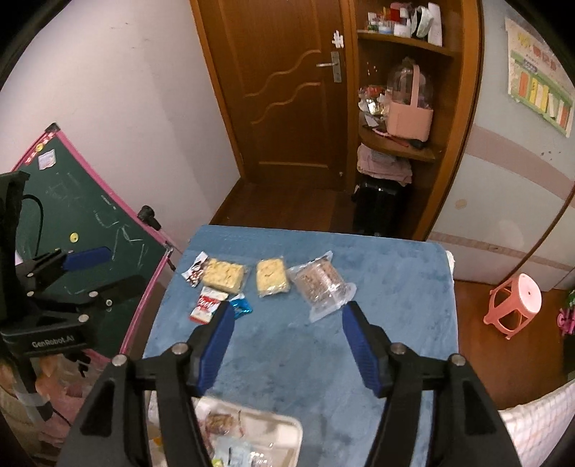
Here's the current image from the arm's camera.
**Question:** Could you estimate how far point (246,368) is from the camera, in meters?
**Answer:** 0.360 m.

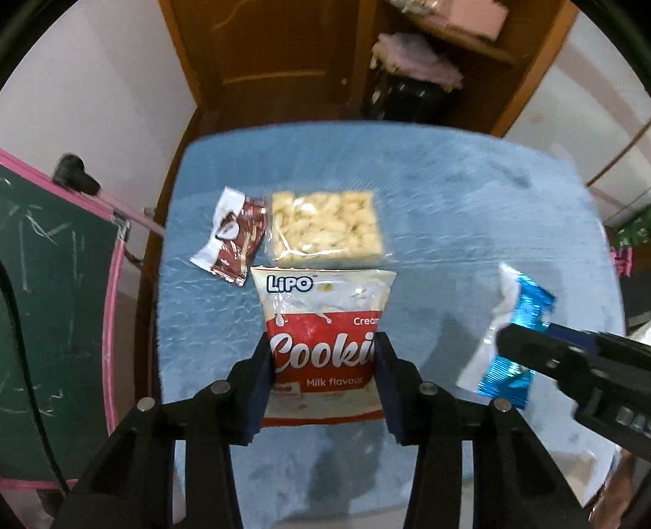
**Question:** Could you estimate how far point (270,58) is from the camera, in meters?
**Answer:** 0.935 m.

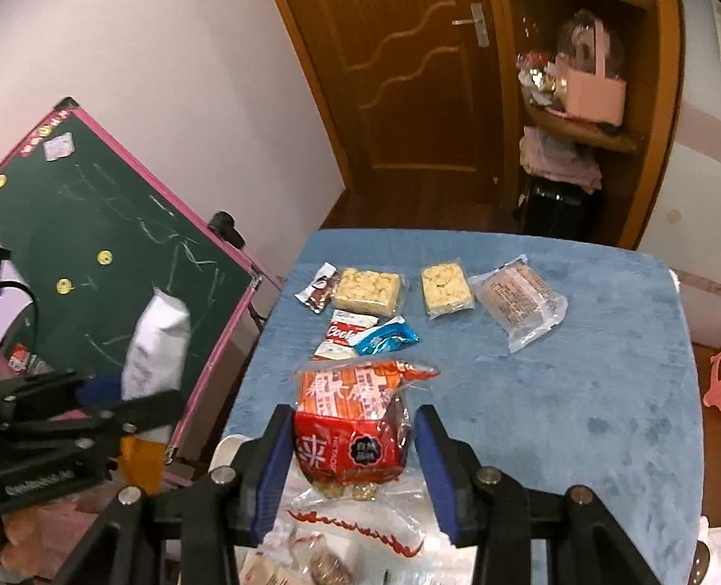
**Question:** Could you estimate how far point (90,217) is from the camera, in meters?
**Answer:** 0.473 m.

